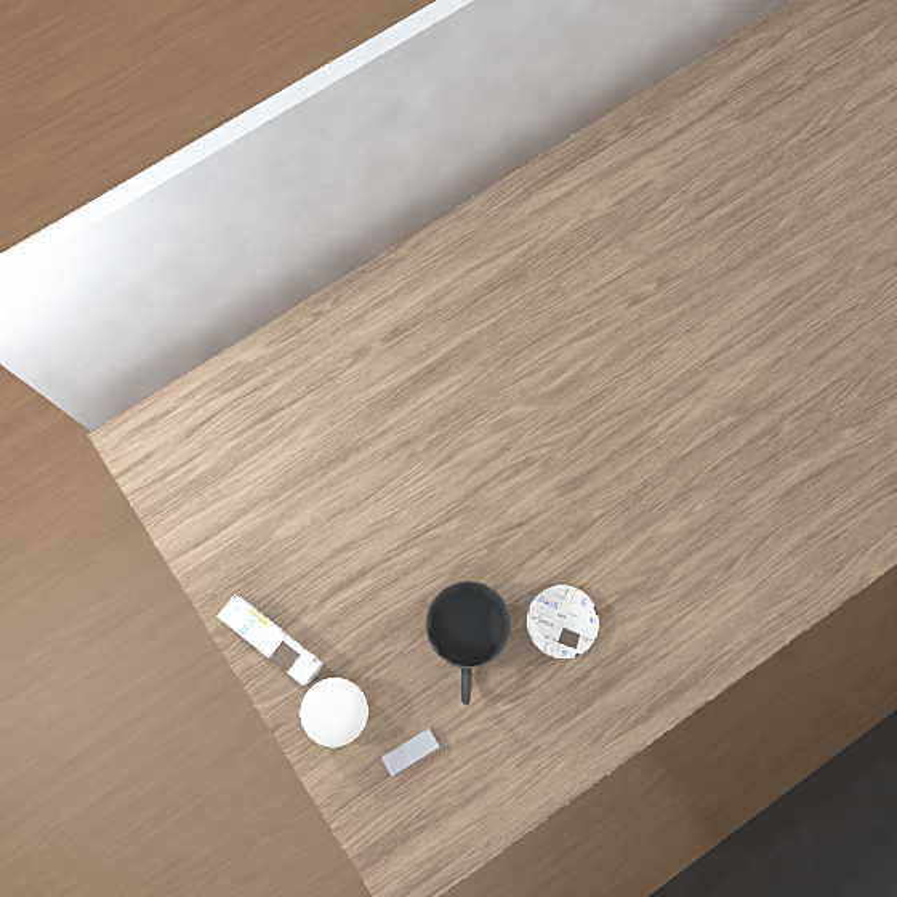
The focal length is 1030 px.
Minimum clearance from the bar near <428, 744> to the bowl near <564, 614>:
0.15m
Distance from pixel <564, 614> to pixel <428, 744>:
0.21m
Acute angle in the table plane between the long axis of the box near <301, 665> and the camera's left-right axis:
37°
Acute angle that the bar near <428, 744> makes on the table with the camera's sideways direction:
30°
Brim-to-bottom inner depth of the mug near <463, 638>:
0.07m
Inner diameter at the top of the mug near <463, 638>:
0.09m
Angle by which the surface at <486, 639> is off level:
0°
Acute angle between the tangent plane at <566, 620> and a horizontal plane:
0°
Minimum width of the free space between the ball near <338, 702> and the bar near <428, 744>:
0.04m
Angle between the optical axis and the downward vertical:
13°
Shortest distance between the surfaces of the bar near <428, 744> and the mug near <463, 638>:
0.05m
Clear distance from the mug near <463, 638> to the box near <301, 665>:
0.12m
